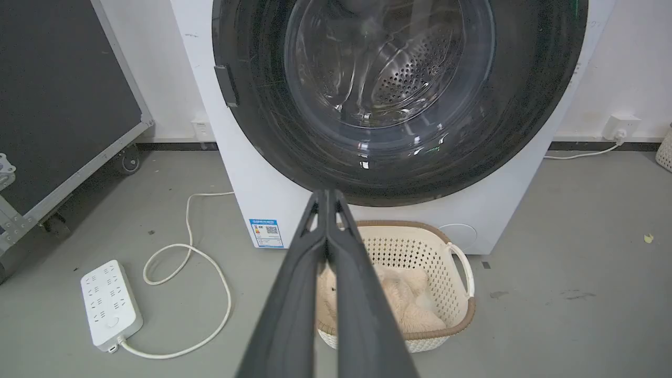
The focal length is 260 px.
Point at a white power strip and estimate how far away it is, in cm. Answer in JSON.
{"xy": [113, 314], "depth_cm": 57.4}
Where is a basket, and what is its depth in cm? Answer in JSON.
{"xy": [407, 244], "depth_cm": 58.9}
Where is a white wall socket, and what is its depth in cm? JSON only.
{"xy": [617, 124], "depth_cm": 90.7}
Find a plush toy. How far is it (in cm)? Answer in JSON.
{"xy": [402, 281], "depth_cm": 52.4}
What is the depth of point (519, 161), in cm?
46.1
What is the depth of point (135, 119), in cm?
102.7
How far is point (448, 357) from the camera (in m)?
0.499
